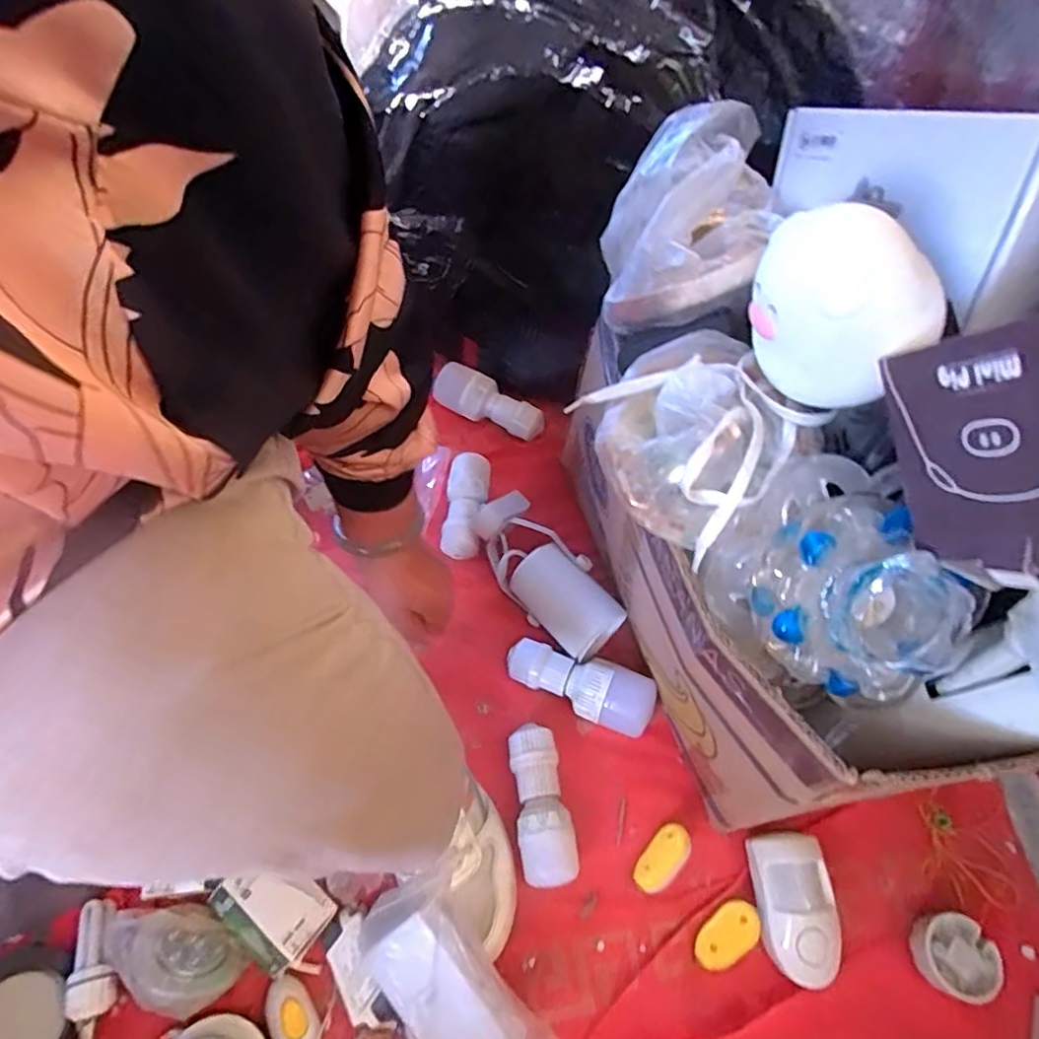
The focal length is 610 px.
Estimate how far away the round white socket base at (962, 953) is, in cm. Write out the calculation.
Edges: (912, 958), (1003, 959)
Physical size ≈ 7.3 cm
Size in the image = √((1003 − 912)² + (959 − 958)²) = 91 px
Distance = focal length × physical size ÷ size in the image = 610 × 7.3 ÷ 91 = 48.9 cm
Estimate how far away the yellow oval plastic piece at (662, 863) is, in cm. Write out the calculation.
Edges: (684, 827), (640, 891)
Physical size ≈ 6.8 cm
Size in the image = √((684 − 640)² + (891 − 827)²) = 78 px
Distance = focal length × physical size ÷ size in the image = 610 × 6.8 ÷ 78 = 53.2 cm
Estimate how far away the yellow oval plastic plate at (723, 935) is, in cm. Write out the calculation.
Edges: (697, 964), (754, 906)
Physical size ≈ 6.6 cm
Size in the image = √((754 − 697)² + (964 − 906)²) = 81 px
Distance = focal length × physical size ÷ size in the image = 610 × 6.6 ÷ 81 = 49.7 cm
